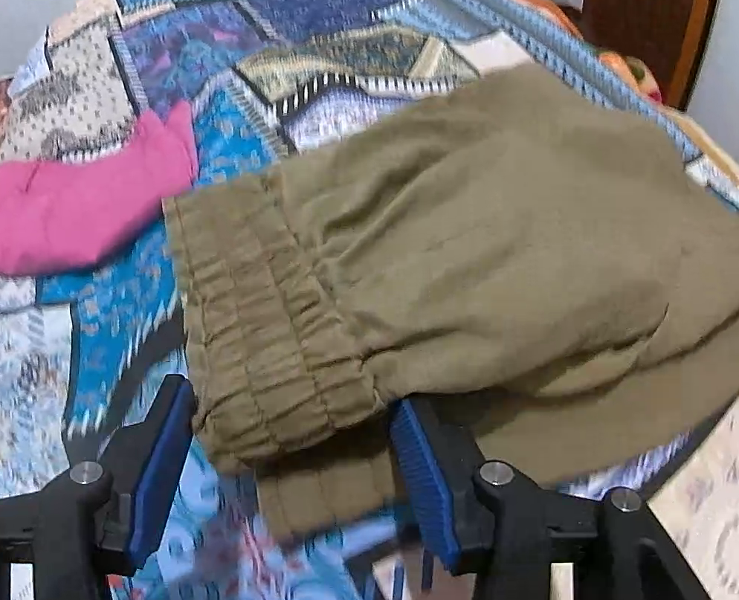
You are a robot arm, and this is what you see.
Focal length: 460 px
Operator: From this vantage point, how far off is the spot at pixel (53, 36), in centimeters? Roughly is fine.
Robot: Depth: 50 cm.
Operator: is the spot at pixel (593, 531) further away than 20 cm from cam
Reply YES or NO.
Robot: NO
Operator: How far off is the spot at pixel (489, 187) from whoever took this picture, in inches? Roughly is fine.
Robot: 7 in, roughly.
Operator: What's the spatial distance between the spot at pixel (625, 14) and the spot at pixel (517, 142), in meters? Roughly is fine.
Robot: Somewhere around 2.28 m.
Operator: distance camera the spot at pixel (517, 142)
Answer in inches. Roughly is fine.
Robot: Depth: 8 in.
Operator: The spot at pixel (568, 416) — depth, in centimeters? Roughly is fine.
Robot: Looks like 14 cm.
